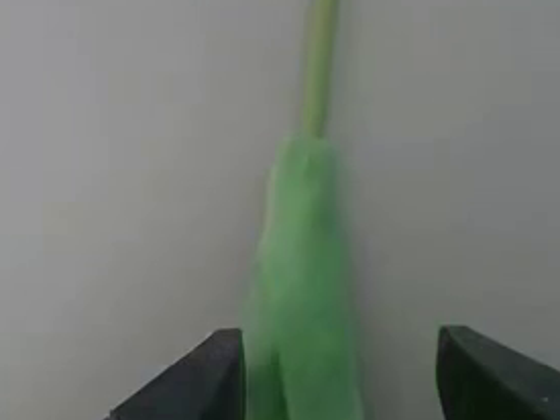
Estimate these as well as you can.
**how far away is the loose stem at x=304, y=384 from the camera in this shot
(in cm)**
11.5

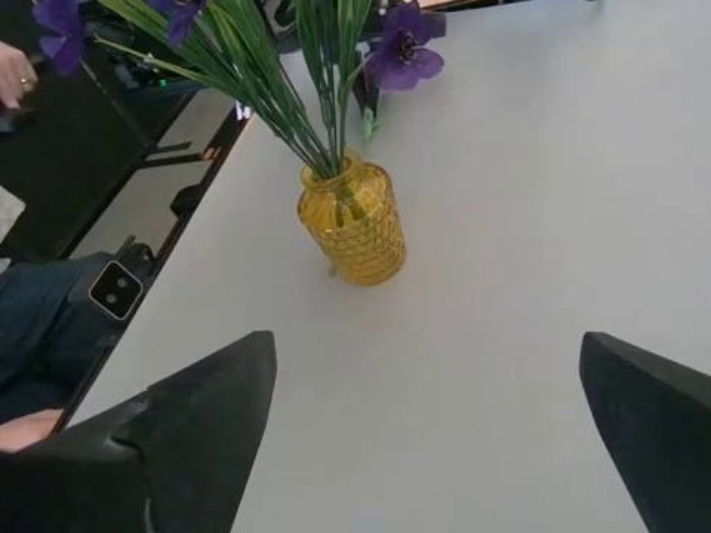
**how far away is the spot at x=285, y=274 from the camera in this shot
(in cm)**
43.0

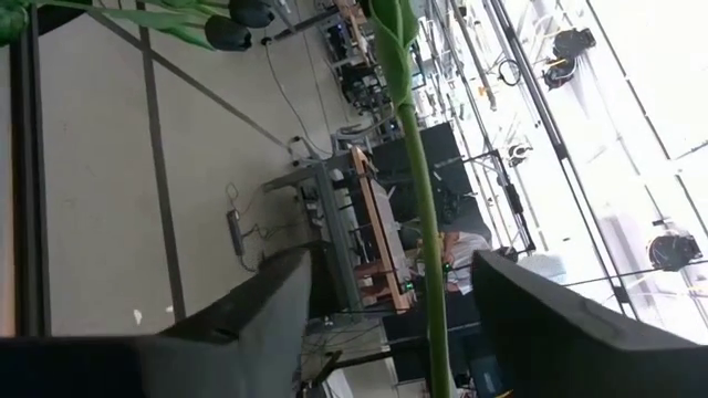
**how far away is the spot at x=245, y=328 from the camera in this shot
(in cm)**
6.0

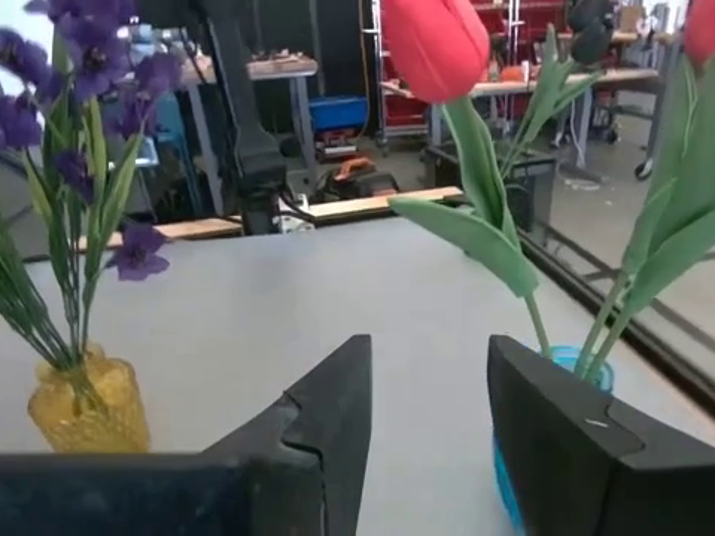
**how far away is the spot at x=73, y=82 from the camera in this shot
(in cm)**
23.4

